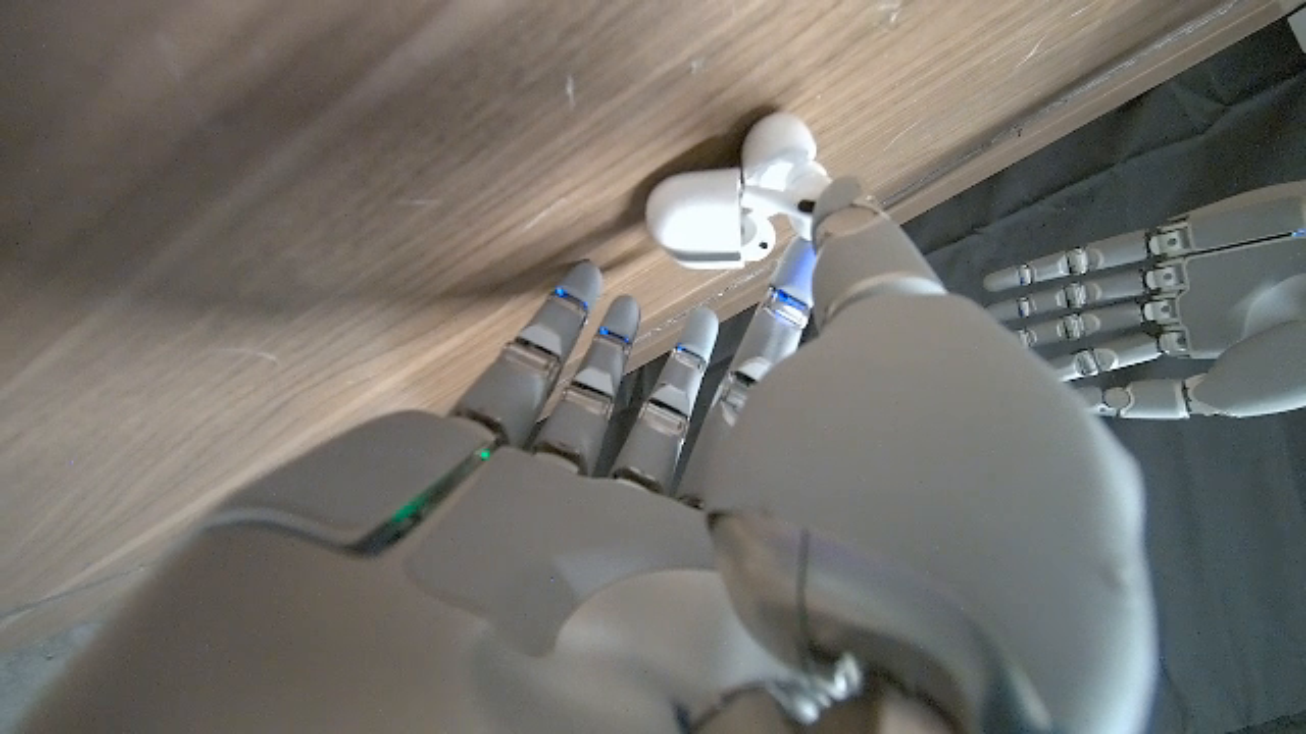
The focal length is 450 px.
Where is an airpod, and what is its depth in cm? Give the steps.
Position in the image: (709, 211)
Edges: (667, 251), (813, 161)
Span in pixels = sqrt((813 - 667)^2 + (251 - 161)^2) = 172 px
Actual span: about 4.9 cm
Distance from the camera = focal length * actual span / span in pixels = 450 * 4.9 / 172 = 12.8 cm
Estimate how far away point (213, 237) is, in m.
0.082
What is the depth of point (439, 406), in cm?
29.1
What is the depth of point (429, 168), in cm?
9.1
